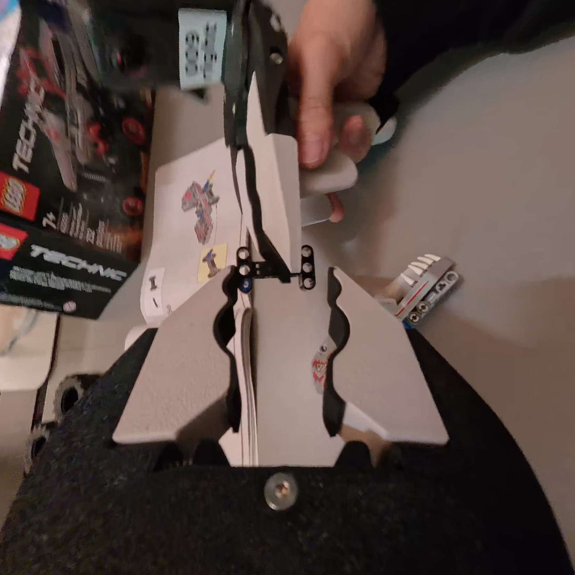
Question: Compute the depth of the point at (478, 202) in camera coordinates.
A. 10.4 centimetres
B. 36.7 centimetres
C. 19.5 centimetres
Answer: C

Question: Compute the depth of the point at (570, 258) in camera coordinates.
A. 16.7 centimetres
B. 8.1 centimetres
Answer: A

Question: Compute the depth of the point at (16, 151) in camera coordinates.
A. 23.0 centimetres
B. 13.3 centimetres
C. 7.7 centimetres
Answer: A

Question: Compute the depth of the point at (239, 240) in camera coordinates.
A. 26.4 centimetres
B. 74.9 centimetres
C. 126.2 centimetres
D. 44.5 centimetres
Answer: A

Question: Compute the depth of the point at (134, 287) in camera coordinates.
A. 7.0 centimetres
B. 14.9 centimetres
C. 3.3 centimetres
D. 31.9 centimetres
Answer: D

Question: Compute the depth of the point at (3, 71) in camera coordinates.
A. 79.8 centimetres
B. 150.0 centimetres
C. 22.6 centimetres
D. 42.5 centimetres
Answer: C

